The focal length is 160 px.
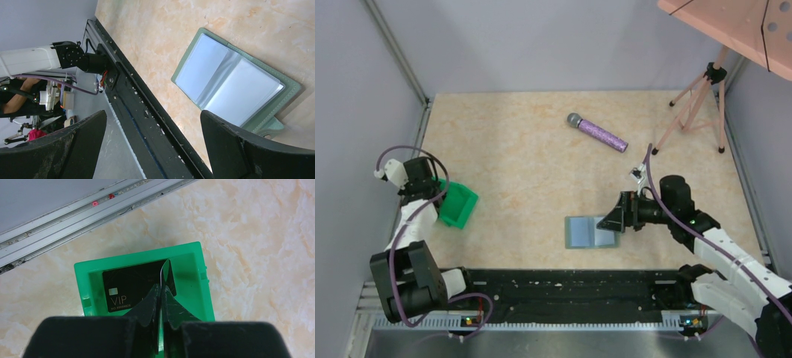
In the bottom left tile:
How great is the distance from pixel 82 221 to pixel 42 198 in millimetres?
51

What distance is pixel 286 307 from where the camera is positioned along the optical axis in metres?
0.28

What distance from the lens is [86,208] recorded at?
0.23 metres

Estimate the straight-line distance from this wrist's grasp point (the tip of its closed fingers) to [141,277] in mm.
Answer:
65

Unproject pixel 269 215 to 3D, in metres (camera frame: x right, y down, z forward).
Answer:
(0.192, -0.093, 0.280)

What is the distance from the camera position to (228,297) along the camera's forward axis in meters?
0.26

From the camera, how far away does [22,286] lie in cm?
19.1

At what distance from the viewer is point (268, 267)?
0.28 m

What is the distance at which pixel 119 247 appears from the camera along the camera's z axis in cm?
21.8

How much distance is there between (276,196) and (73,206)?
338mm

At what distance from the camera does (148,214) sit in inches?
9.02

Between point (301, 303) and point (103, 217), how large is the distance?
1.226ft

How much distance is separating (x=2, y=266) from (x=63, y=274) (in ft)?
0.24

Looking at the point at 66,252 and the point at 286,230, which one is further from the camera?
the point at 286,230

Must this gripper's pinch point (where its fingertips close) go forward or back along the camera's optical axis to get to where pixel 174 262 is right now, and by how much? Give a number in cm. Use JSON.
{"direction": "forward", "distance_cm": 7.5}

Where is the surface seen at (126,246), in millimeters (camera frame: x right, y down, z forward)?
(-46, -30, 221)

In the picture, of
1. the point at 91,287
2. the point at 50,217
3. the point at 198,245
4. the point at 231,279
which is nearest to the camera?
the point at 91,287

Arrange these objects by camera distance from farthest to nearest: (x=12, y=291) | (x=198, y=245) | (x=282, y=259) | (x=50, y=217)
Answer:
(x=282, y=259)
(x=50, y=217)
(x=12, y=291)
(x=198, y=245)

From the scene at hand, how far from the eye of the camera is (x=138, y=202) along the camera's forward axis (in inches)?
9.44

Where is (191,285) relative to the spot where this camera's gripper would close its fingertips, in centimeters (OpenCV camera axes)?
(3.5, -0.1, 3.2)

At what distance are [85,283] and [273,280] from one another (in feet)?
0.99

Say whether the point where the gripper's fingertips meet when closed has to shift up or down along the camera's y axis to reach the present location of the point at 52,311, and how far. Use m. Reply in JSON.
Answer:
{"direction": "down", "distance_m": 0.034}

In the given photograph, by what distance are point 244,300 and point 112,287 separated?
21.1 cm

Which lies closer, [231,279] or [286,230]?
[231,279]

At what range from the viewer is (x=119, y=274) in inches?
7.94

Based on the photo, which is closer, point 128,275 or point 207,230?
point 128,275

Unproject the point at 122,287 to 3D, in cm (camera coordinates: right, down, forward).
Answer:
(-4.8, 2.5, 20.3)
